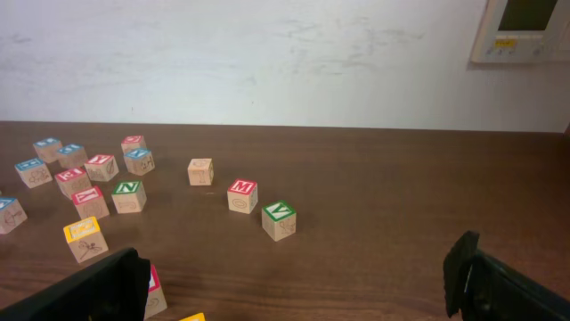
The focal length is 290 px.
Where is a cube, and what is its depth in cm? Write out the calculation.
Location: (84, 236)
Opposite edges: (78, 222), (92, 257)
Span in the image = sqrt((92 - 78)^2 + (257 - 222)^2) = 38 px
True span ≈ 4.1 cm
Depth = focal length * true span / span in the image = 290 * 4.1 / 38 = 31.3 cm
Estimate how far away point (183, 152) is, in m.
0.523
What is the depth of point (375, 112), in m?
0.605
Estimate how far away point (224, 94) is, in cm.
59.8
